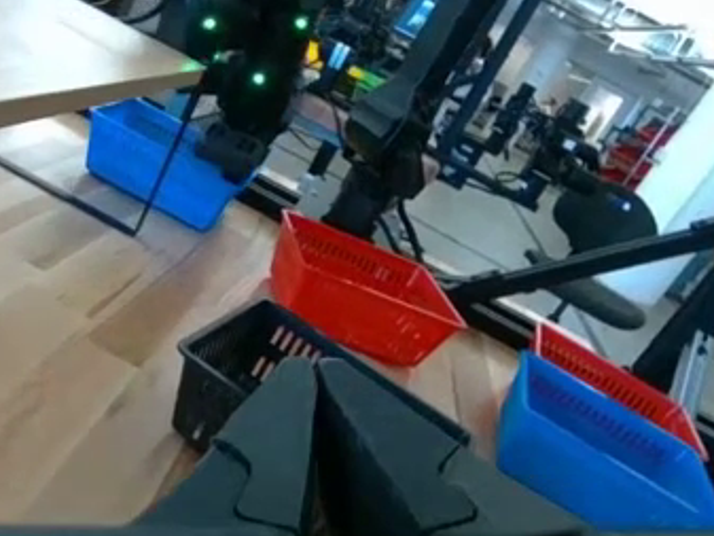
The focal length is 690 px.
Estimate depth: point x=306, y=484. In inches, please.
2.6
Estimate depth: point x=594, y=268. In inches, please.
30.3
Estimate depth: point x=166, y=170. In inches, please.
22.1
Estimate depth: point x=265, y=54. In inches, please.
21.6
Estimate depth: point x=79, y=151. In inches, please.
25.1
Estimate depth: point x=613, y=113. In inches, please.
140.2
